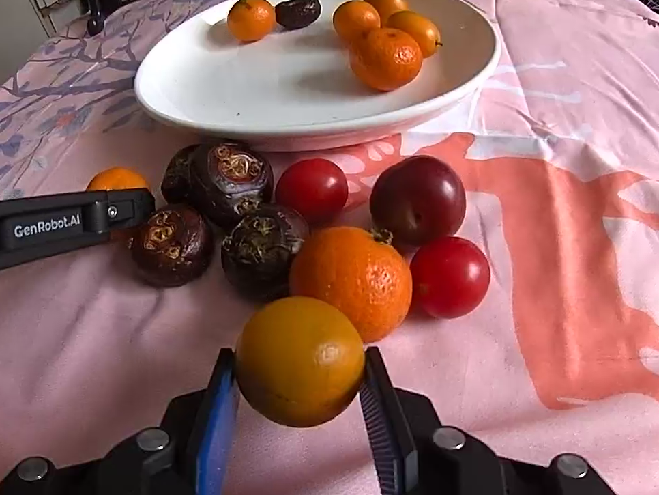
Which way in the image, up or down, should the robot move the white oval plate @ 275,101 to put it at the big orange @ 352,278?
Down.
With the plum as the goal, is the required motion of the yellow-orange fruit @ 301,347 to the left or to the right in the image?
Right.
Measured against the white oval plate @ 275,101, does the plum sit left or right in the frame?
Right.
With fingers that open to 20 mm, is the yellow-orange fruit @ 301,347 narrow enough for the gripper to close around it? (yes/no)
No.
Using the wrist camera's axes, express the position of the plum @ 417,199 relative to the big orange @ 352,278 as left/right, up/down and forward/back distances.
Right by 29 mm, up by 29 mm and forward by 27 mm.
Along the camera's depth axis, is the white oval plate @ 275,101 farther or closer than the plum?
Farther.
